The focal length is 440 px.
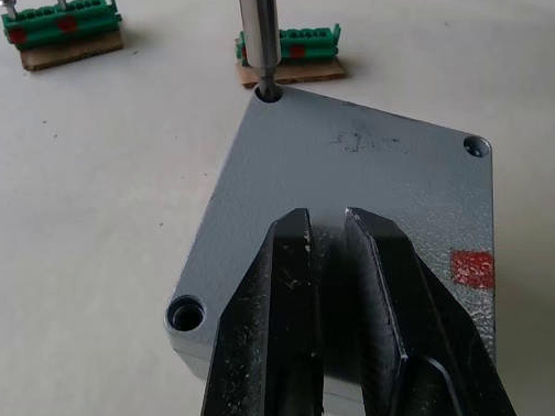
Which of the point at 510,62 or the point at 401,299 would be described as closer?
the point at 401,299

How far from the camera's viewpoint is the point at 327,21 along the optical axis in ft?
0.748

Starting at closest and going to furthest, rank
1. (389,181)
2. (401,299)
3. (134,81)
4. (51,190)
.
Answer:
(401,299) < (389,181) < (51,190) < (134,81)

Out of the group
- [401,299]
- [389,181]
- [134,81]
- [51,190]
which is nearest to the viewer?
[401,299]

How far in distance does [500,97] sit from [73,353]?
215mm

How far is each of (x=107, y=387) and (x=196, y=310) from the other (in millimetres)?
61

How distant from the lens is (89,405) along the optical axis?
13.3 cm

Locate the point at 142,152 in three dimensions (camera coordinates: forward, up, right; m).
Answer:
(0.179, 0.023, -0.056)

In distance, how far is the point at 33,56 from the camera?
0.193 meters

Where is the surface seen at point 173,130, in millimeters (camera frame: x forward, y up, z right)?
(186, 33, -45)

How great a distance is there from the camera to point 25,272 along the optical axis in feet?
0.495

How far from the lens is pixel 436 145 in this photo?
119 millimetres

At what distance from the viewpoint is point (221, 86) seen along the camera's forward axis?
0.200m

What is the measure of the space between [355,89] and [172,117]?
8.7 cm

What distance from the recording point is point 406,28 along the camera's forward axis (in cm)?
23.1

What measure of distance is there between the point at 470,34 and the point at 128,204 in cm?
20.1

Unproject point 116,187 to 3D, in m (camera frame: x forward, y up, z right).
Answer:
(0.170, 0.008, -0.063)

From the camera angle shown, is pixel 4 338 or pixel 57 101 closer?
pixel 4 338

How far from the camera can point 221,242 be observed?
0.100m

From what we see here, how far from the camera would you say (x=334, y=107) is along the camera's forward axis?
0.403 feet

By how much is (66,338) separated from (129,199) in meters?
0.053

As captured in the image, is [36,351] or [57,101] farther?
[57,101]

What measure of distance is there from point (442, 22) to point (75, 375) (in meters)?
0.242
